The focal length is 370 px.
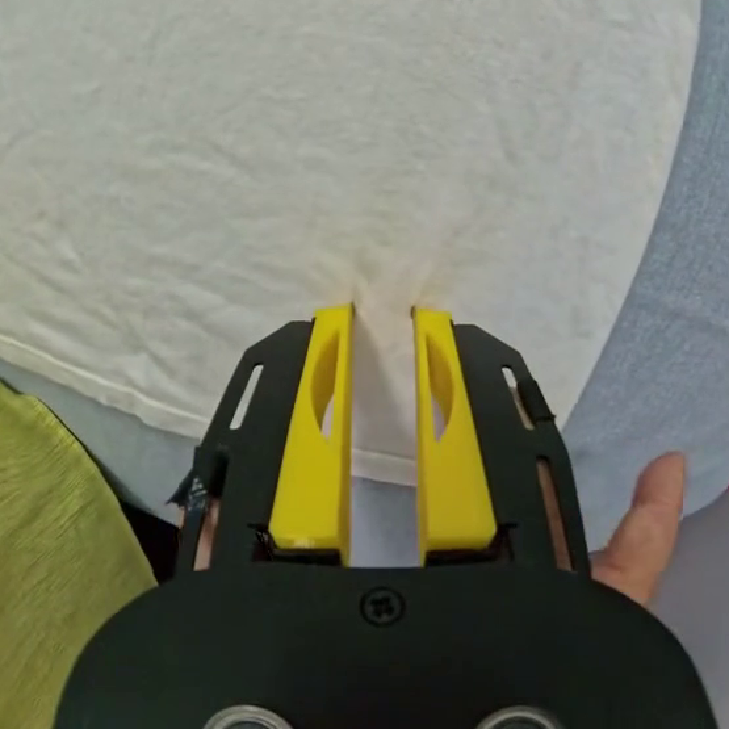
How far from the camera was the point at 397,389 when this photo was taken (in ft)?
0.832

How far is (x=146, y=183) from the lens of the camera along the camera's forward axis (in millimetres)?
189

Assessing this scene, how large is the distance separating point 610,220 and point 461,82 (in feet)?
0.388

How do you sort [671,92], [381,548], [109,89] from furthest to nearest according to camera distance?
[381,548] → [109,89] → [671,92]

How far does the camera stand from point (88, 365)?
269mm

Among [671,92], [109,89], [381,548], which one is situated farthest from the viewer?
[381,548]

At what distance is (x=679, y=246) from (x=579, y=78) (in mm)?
130

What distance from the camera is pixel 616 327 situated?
21.7cm

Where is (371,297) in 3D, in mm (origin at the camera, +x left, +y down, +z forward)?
(-4, -41, 219)

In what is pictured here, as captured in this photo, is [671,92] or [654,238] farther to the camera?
[654,238]

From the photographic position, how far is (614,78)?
0.439 feet

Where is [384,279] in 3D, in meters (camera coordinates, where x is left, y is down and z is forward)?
(-0.011, -0.050, 0.213)

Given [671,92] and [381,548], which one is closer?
[671,92]

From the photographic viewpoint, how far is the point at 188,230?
0.204m

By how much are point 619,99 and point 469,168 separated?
10.1 centimetres

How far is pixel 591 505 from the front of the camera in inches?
12.54

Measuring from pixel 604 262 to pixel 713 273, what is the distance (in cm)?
10.6

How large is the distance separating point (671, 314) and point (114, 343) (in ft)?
1.386

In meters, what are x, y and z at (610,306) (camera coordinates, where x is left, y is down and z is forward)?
(-0.161, -0.036, 0.205)

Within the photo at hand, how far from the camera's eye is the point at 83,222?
204 mm

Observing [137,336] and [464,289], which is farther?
[137,336]

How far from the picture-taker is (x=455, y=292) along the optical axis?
0.212 m

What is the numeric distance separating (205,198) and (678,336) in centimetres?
34.4
